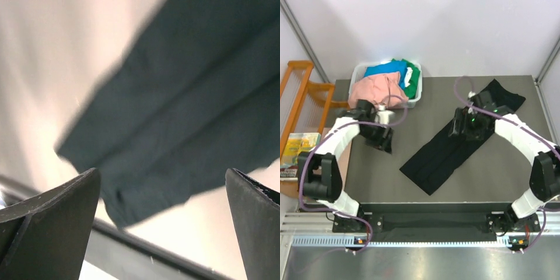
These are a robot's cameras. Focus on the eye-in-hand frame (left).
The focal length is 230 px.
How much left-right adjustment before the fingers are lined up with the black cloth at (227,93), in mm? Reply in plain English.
The lateral move that lines the hand up with the black cloth at (227,93) is 59 millimetres to the right.
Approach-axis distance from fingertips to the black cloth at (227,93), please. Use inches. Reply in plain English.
The forward offset of the black cloth at (227,93) from the gripper's fingertips along the gripper's axis is 3.6 inches.
